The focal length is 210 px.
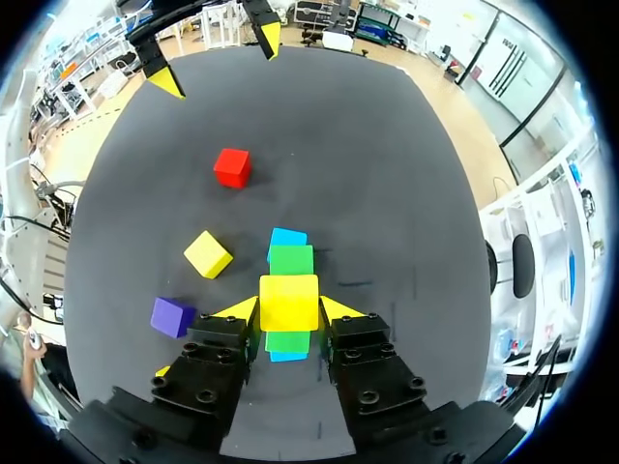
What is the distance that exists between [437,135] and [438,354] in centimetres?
37.1

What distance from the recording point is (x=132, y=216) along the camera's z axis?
19.4 centimetres

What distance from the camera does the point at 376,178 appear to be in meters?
0.24

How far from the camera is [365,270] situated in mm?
201

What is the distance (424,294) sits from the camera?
197 millimetres

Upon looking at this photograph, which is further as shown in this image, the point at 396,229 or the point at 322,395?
the point at 396,229

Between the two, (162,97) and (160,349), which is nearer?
(160,349)

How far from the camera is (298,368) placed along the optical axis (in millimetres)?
162

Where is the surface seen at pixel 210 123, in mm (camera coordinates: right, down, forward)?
(-125, -148, 251)

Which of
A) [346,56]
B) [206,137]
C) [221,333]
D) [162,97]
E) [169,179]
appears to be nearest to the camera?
[221,333]

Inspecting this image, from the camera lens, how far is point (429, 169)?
0.861 ft

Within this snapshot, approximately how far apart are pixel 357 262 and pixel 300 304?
0.12 metres

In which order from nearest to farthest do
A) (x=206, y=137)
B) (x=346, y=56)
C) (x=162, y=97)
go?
1. (x=206, y=137)
2. (x=162, y=97)
3. (x=346, y=56)

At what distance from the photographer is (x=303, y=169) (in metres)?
0.24

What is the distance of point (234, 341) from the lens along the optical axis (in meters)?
0.07

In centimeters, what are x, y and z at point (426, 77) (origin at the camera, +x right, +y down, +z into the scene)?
(118.3, -135.4, 121.7)

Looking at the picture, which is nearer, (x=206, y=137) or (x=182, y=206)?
(x=182, y=206)

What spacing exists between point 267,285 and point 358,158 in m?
0.21

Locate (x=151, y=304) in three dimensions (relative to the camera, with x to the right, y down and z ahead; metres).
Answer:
(-0.155, 0.085, 0.165)

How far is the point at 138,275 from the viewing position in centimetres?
17.3

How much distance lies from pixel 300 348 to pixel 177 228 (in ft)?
0.57

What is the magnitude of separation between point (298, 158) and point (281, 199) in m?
0.06

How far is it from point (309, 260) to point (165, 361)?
0.620ft
